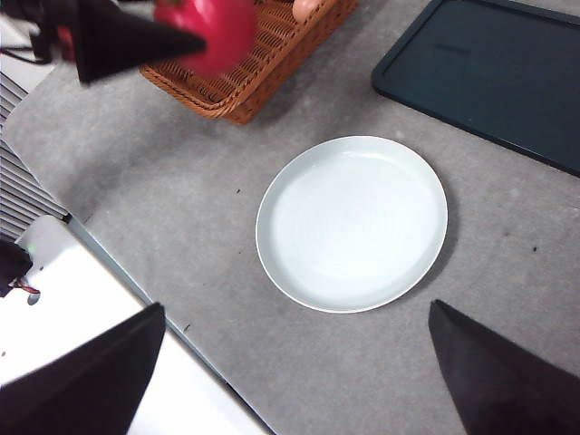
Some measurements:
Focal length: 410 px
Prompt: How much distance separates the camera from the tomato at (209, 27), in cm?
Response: Roughly 29.1 cm.

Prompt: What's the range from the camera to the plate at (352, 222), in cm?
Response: Roughly 40.3 cm.

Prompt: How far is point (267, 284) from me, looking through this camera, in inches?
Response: Roughly 16.1 in.

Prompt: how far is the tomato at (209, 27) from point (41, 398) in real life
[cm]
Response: Roughly 27.4 cm.

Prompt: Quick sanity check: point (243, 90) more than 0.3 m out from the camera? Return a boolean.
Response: True

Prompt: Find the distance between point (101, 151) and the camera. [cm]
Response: Roughly 58.0 cm.

